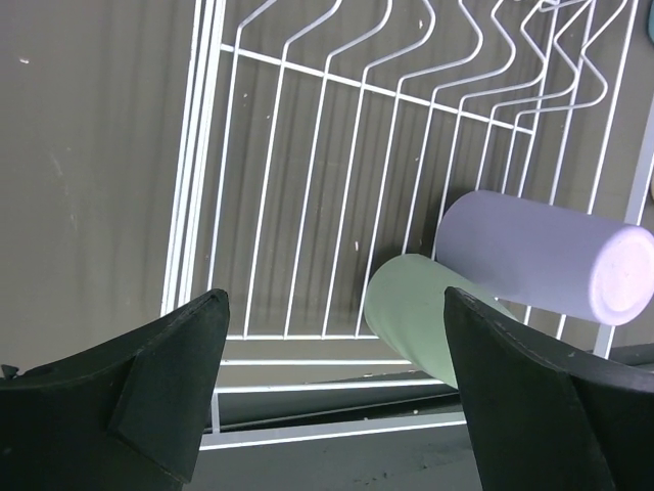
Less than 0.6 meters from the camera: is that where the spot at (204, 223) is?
yes
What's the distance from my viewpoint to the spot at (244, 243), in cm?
29
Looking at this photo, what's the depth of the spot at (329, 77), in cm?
29
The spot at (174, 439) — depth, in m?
0.10
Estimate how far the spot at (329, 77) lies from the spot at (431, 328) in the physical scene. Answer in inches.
7
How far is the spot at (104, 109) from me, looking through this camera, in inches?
10
